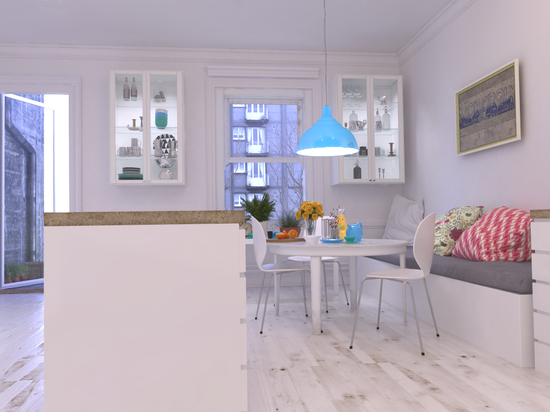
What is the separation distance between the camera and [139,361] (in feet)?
5.14

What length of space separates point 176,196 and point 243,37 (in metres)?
2.03

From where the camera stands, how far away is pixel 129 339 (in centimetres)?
157

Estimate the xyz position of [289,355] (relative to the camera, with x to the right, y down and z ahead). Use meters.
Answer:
(0.08, 0.89, 2.83)

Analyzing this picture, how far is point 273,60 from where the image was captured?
5.97 metres

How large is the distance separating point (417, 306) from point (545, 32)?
7.40 feet

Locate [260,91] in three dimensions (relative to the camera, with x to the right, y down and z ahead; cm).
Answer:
(-18, -144, 600)

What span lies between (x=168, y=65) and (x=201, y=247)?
4751mm

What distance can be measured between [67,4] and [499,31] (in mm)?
3959

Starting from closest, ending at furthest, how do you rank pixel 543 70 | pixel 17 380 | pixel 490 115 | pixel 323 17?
pixel 17 380, pixel 543 70, pixel 490 115, pixel 323 17

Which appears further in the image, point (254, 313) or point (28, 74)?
point (28, 74)

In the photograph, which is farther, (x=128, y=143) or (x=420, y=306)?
(x=128, y=143)

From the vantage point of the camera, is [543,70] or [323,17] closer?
[543,70]

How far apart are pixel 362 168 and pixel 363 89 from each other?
0.95 meters

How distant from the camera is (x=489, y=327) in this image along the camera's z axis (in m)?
2.84

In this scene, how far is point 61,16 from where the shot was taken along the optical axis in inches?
192

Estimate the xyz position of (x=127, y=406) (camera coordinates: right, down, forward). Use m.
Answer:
(-0.48, 0.66, 1.56)

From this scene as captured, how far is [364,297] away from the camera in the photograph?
4.91 metres

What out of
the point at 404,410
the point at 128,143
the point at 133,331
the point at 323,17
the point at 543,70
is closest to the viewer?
the point at 133,331

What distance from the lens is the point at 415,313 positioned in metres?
2.85

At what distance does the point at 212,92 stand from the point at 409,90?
2433 mm

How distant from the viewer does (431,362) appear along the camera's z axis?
2651mm

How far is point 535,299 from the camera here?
8.20 ft
